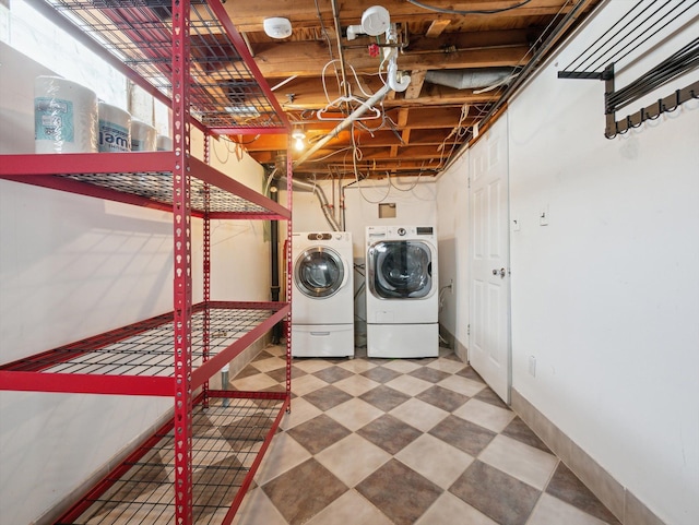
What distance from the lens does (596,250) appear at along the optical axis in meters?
1.22

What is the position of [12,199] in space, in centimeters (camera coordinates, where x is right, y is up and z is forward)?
(-111, 21, 93)

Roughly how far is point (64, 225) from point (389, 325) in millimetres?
2449

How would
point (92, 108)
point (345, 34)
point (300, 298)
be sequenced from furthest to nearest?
point (300, 298)
point (345, 34)
point (92, 108)

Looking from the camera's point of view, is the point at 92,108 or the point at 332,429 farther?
the point at 332,429

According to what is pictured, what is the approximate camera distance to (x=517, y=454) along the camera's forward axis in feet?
4.84

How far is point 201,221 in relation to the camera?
6.58 feet

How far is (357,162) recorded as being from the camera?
3357mm

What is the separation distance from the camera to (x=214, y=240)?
7.36 ft

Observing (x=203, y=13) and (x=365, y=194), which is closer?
(x=203, y=13)

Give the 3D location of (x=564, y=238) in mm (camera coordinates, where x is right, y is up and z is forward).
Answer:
(1067, 119, 1414)

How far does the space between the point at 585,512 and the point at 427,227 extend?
2.21 m

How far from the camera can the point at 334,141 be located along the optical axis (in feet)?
8.71

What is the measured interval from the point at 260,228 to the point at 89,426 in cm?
233

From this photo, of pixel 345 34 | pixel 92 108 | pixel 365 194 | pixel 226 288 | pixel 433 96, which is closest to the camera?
pixel 92 108

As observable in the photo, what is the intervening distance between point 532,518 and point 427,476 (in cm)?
42

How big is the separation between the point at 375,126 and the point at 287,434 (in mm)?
2439

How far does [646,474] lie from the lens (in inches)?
39.8

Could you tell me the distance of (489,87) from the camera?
1.80m

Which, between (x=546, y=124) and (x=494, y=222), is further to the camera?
(x=494, y=222)

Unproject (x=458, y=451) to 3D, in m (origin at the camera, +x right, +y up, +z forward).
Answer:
(0.58, -1.00, 1.51)

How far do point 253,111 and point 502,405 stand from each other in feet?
7.95

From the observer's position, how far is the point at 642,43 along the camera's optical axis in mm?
935
